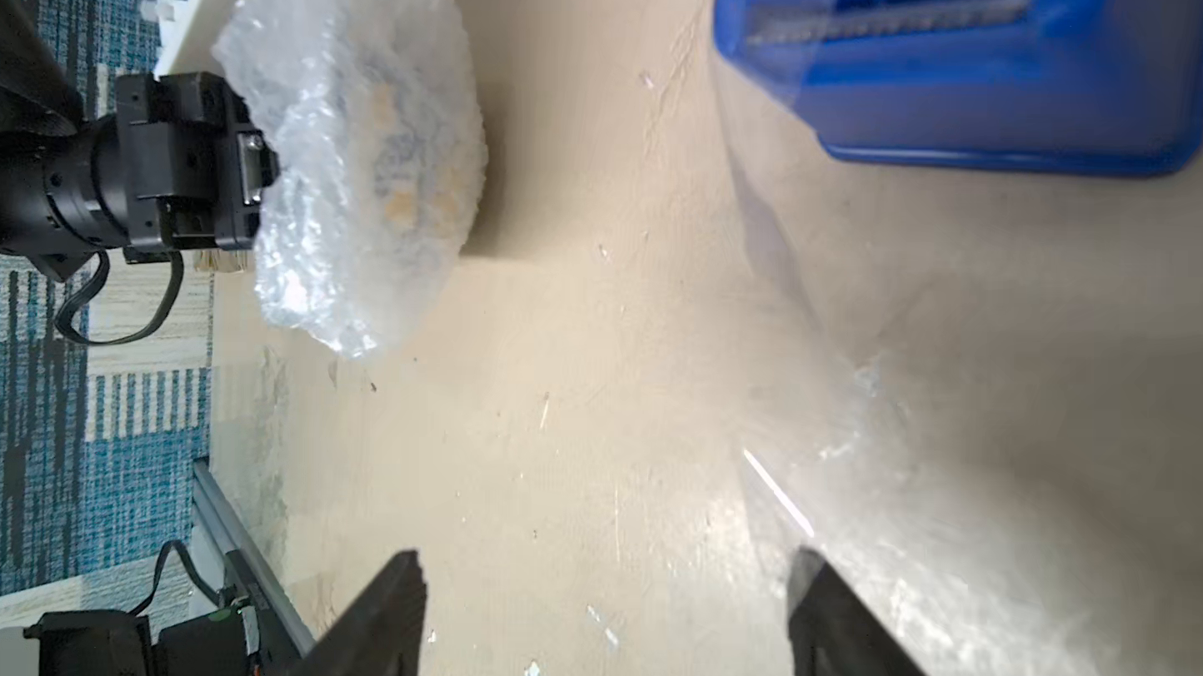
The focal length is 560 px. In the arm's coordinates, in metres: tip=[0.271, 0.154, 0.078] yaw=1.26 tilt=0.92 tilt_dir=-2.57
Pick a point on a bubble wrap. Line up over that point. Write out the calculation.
Bubble wrap: pixel (344, 47)
Spot straight below the gripper: (793, 497)
Offset right in the picture ≈ -0.082 m
Offset up in the picture ≈ 0.107 m
Picture right, in the arm's axes = (cos(yaw), sin(yaw)) = (cos(1.26), sin(1.26)) = (0.306, 0.952)
Picture up, in the arm's axes = (-sin(yaw), cos(yaw)) = (-0.952, 0.306)
Move = offset right × picture right + offset up × picture up = -0.082 × (0.306, 0.952) + 0.107 × (-0.952, 0.306) = (-0.127, -0.045) m
Target = tip + move = (0.271, 0.154) + (-0.127, -0.045) = (0.144, 0.109) m
Length of the move = √((-0.127)² + (-0.045)²) = 0.135 m
Lined up before the move (within 0.02 m)? 0.135 ≥ 0.02, so no
